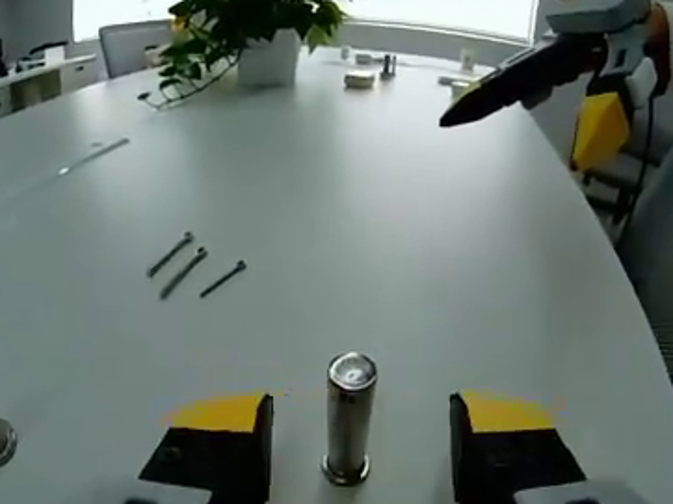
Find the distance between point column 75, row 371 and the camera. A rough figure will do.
The camera is 6 in from point column 75, row 371.
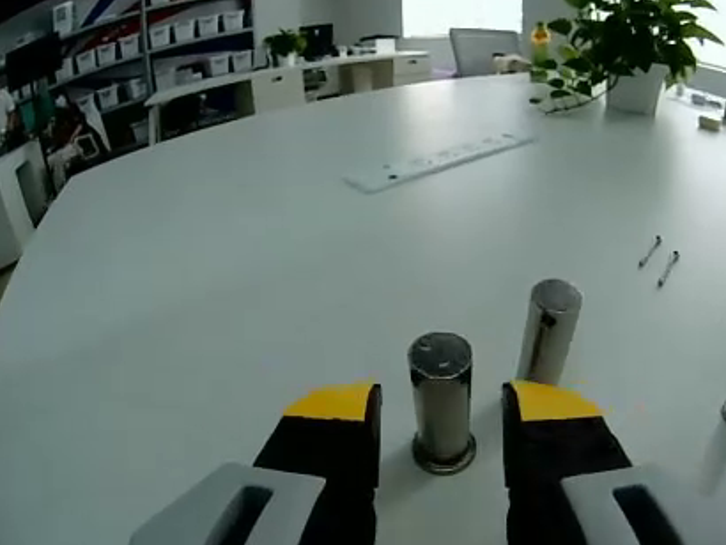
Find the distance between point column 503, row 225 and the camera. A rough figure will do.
The camera is 11 in from point column 503, row 225.
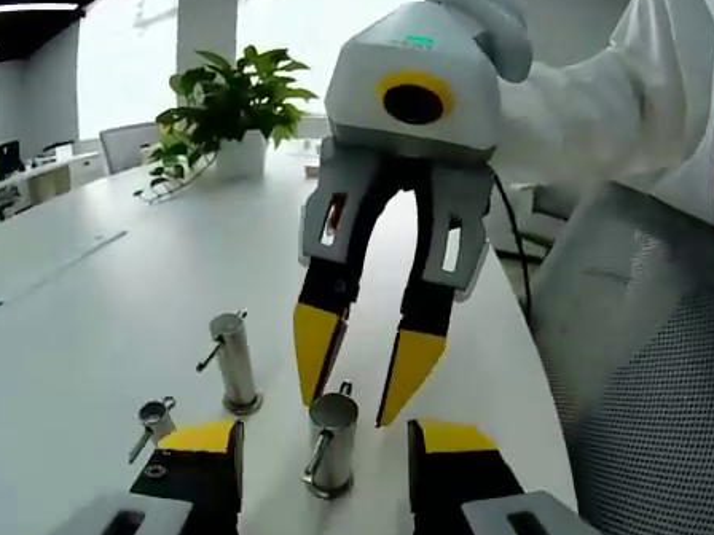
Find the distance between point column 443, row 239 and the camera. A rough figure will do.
The camera is 6 in from point column 443, row 239.
